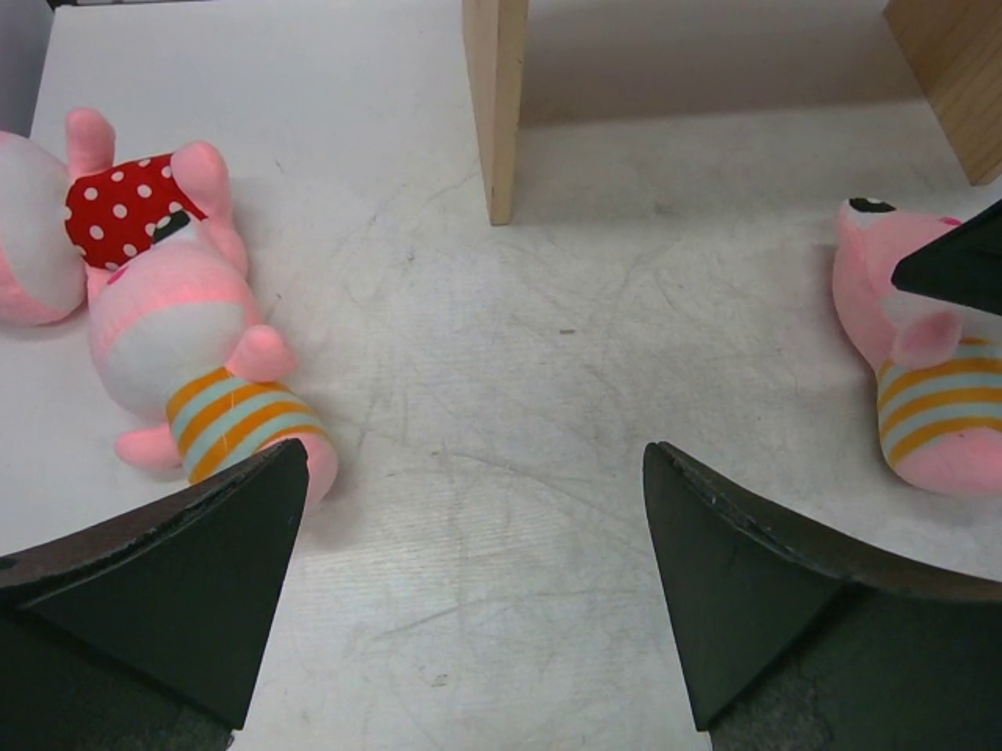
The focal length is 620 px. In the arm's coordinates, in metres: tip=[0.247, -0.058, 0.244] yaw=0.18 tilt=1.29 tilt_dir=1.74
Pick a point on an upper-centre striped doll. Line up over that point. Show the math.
Upper-centre striped doll: at (185, 352)
Spot straight below the gripper: (477, 567)
Error right in the image: about -0.156 m
Error up in the image: about 0.096 m
Image right, in the arm's axes = (cos(yaw), sin(yaw)) = (cos(0.18), sin(0.18)) = (0.984, 0.179)
Image up, in the arm's axes = (-sin(yaw), cos(yaw)) = (-0.179, 0.984)
Move = error right * image right + error up * image up = -0.156 * (0.984, 0.179) + 0.096 * (-0.179, 0.984) = (-0.171, 0.067) m
New position = tip + move = (0.247, -0.058) + (-0.171, 0.067) = (0.076, 0.009) m
Length of the move = sqrt((-0.171)^2 + 0.067^2) = 0.184 m
Lined up already (within 0.02 m)? 0.184 >= 0.02, so no
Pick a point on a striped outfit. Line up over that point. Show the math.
Striped outfit: at (224, 418)
Spot straight below the gripper: (477, 567)
Error right in the image: about -0.133 m
Error up in the image: about 0.063 m
Image right, in the arm's axes = (cos(yaw), sin(yaw)) = (cos(0.18), sin(0.18)) = (0.984, 0.179)
Image up, in the arm's axes = (-sin(yaw), cos(yaw)) = (-0.179, 0.984)
Move = error right * image right + error up * image up = -0.133 * (0.984, 0.179) + 0.063 * (-0.179, 0.984) = (-0.142, 0.038) m
New position = tip + move = (0.247, -0.058) + (-0.142, 0.038) = (0.105, -0.020) m
Length of the move = sqrt((-0.142)^2 + 0.038^2) = 0.147 m
Lined up already (within 0.02 m)? 0.147 >= 0.02, so no
